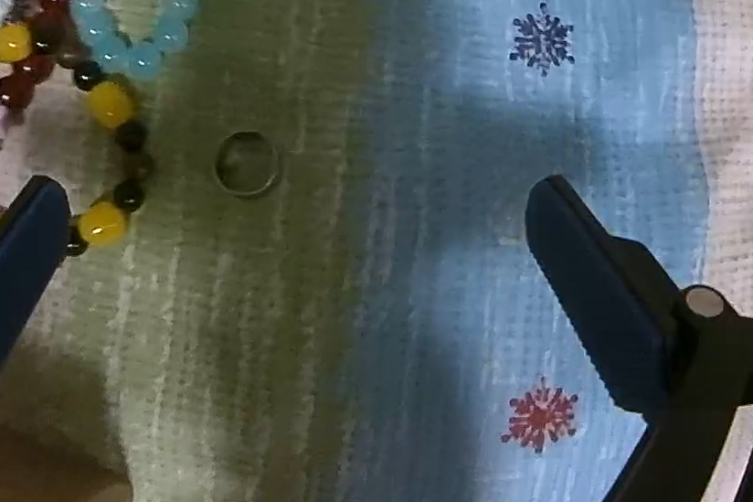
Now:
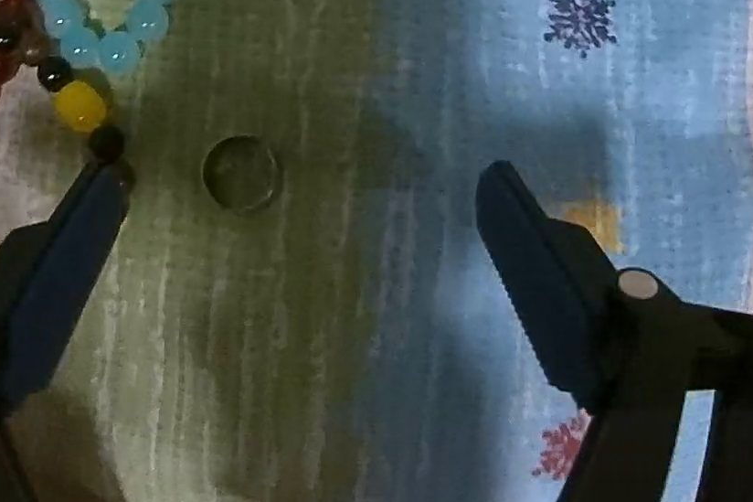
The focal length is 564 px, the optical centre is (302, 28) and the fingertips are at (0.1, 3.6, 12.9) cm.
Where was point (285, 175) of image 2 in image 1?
[285, 167]
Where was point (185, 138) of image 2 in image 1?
[198, 134]
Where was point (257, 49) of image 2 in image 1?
[263, 62]
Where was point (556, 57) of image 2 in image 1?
[520, 73]
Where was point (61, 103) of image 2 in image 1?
[92, 101]
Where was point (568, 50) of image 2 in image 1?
[531, 68]
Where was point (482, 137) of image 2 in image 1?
[456, 140]
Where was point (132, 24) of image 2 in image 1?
[155, 36]
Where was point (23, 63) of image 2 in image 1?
[58, 66]
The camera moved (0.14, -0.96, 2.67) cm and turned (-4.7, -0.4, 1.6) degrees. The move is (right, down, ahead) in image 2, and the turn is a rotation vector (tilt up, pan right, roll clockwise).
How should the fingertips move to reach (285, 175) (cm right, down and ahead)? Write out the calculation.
Same point in image 1: (285, 167)
Lens distortion: small
Without the rotation = (285, 167) rotated by (4.7, 0.4, -1.6) degrees = (292, 119)
Parallax in y = 119 - 175 = -56 px
Pixels from centre = 119 - 28 = 91 px
Depth = (focal length * move down - pixels from centre * move ahead) / parallax = (564 * (-0.96) - 91 * 2.67) / (-56) = (-541.44 - 242.97) / (-56) = -784.41 / (-56) = 14.0 cm
Right of the camera = (x - centre x) * depth / focal length = (285 - 302) * 14.0 / 564 = -0.4 cm
Down from the camera = (y - centre y) * depth / focal length = (175 - 28) * 14.0 / 564 = 3.6 cm
From the fingertips = (right, down, depth) - fingertips = (-0.4, 3.6, 14.0) - (0.1, 3.6, 12.9) = (-0.5, 0.0, 1.1) cm
Between the fingers? maybe
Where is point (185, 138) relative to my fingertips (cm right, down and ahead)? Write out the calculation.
Same point in image 1: (198, 134)
Lens distortion: small
Without the rotation = (198, 134) rotated by (4.7, 0.4, -1.6) degrees = (206, 89)
Parallax in y = 89 - 138 = -49 px
Pixels from centre = 89 - 28 = 61 px
Depth = (focal length * move down - pixels from centre * move ahead) / parallax = (564 * (-0.96) - 61 * 2.67) / (-49) = (-541.44 - 162.87) / (-49) = -704.31 / (-49) = 14.4 cm
Right of the camera = (x - centre x) * depth / focal length = (185 - 302) * 14.4 / 564 = -3.0 cm
Down from the camera = (y - centre y) * depth / focal length = (138 - 28) * 14.4 / 564 = 2.8 cm
From the fingertips = (right, down, depth) - fingertips = (-3.0, 2.8, 14.4) - (0.1, 3.6, 12.9) = (-3.1, -0.8, 1.5) cm
Between the fingers? no
